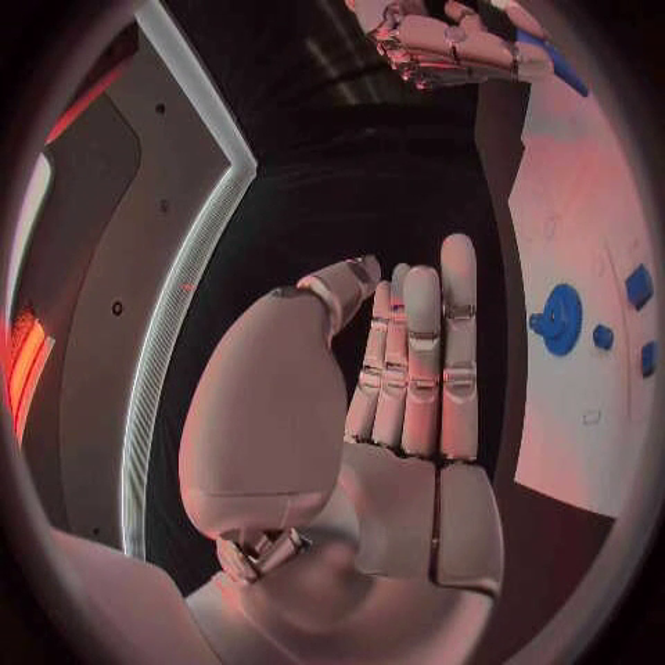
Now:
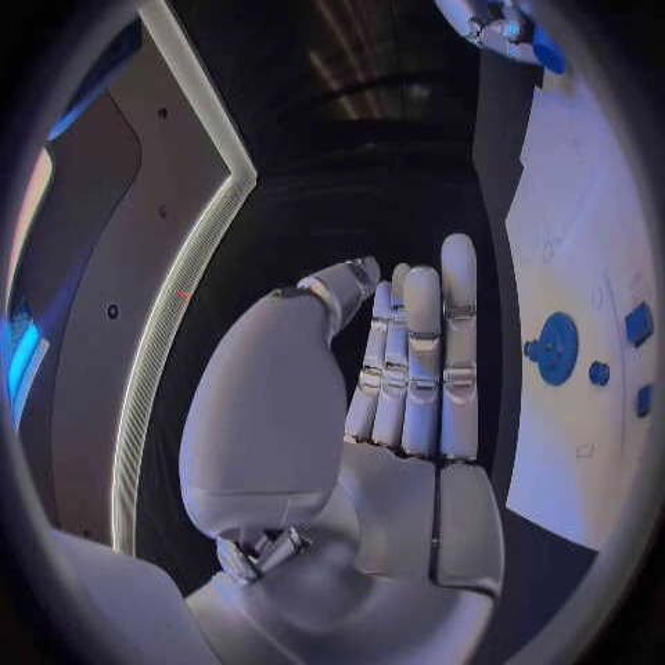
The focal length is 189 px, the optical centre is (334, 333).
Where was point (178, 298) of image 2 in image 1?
[182, 291]
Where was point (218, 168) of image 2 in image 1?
[218, 160]
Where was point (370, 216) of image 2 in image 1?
[373, 201]
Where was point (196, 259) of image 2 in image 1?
[198, 252]
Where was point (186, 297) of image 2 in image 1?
[190, 290]
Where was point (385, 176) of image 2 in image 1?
[387, 161]
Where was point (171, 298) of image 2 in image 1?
[174, 292]
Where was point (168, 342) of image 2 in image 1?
[173, 336]
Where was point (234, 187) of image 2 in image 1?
[235, 179]
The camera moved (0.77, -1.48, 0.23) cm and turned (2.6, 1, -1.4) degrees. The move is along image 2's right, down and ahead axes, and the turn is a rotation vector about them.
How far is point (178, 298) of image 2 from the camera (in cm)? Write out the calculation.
Same point in image 1: (182, 291)
Lens distortion: too large to triangulate
Estimated depth ≈ 106.3 cm
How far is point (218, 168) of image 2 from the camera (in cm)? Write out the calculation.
Same point in image 1: (218, 160)
Lens distortion: too large to triangulate
Estimated depth ≈ 109.3 cm
